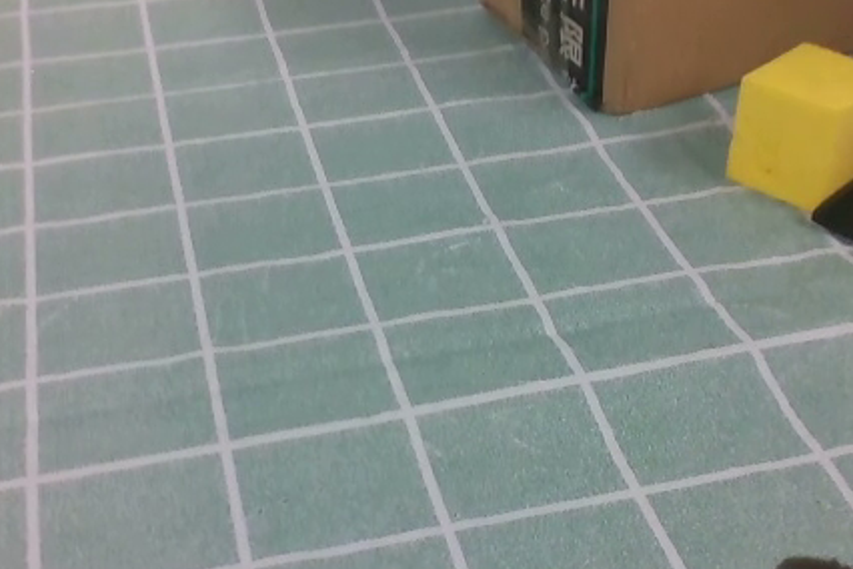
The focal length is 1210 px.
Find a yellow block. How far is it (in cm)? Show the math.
Position in the image: (807, 125)
Edge pixels: (776, 197), (833, 52)
Size in the image = √((833 - 776)² + (197 - 52)²) = 156 px
Actual size ≈ 4.9 cm
Depth = focal length · actual size / size in the image = 1210 · 4.9 / 156 = 38.0 cm
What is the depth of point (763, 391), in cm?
32.8
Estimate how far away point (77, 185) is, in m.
0.441
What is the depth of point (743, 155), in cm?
40.7
